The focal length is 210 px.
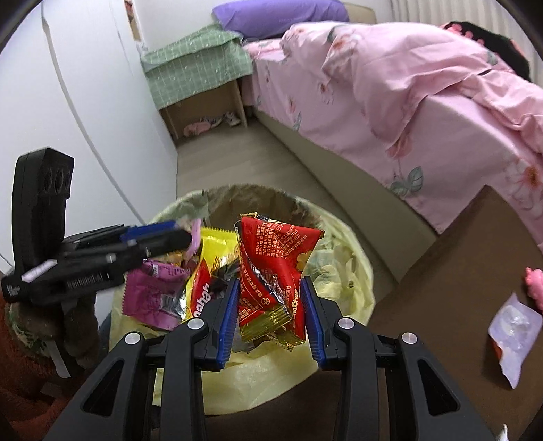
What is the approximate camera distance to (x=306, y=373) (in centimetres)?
10.4

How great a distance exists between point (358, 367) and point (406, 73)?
44.8cm

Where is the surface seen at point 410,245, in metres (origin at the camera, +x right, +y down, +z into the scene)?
(0.360, 0.060, 0.467)

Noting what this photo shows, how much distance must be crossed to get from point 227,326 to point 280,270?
4.0 cm

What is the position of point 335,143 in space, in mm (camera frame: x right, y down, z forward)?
(212, -255, 655)

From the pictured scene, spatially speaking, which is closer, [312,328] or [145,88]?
[312,328]

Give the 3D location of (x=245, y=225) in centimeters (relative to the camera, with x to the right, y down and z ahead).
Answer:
(-1.5, 0.3, 12.3)

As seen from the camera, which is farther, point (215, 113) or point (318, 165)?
point (215, 113)

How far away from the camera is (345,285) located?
157 millimetres

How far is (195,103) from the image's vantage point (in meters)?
1.495

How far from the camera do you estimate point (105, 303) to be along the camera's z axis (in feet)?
0.961

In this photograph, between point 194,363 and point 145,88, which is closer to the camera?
point 194,363

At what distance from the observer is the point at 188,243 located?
16.7cm

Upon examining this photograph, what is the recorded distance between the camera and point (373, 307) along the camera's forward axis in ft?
0.455

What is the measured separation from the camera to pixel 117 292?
17.7 centimetres

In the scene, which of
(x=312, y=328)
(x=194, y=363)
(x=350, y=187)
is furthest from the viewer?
(x=350, y=187)

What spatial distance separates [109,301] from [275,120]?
1159 millimetres

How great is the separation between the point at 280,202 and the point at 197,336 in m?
0.188

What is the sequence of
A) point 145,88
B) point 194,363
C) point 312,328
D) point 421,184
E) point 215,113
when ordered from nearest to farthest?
point 194,363, point 312,328, point 421,184, point 145,88, point 215,113

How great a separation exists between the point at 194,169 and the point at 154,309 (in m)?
1.246

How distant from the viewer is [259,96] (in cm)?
122.0

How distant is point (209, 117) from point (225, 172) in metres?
0.809

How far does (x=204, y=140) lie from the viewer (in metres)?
1.537
